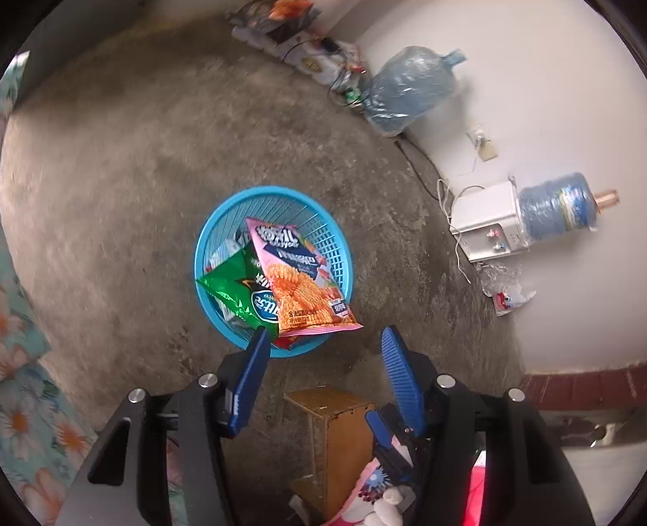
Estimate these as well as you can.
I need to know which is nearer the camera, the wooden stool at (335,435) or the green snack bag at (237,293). The green snack bag
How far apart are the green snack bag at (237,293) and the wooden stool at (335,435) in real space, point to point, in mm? 327 millimeters
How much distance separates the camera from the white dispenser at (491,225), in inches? 37.6 inches
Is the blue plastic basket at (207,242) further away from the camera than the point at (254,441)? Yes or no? No
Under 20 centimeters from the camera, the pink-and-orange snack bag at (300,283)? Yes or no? No
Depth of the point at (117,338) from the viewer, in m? 0.359 meters
